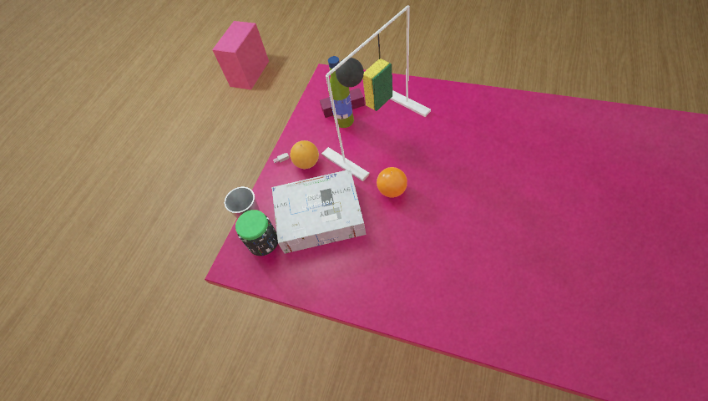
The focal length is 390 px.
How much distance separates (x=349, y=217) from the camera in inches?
38.09

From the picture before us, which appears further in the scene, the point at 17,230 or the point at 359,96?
the point at 17,230

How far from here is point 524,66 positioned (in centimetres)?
252.2

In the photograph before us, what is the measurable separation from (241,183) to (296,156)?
4.177 feet

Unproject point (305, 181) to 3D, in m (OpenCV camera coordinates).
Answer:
(-0.130, -0.050, 1.040)

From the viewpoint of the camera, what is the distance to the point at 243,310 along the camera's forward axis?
73.16 inches

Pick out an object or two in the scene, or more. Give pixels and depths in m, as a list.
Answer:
- cup [240, 201]: 1.043 m
- bottle [341, 97]: 1.106 m
- jar [256, 232]: 0.925 m
- ball [350, 73]: 0.889 m

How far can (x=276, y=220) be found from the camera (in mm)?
986

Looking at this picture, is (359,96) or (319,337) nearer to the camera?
(359,96)

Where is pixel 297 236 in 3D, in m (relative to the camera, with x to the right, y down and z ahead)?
(-0.138, 0.087, 0.956)

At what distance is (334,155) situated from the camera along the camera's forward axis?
1.14 m

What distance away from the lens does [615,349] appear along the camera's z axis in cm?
80.8

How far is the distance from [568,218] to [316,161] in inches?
26.62

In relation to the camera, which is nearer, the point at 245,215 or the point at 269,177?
the point at 245,215

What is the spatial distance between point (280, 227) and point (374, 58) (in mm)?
2070

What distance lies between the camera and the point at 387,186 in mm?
1006

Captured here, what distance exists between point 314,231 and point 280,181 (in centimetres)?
24.4

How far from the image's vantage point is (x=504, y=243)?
95.6 centimetres
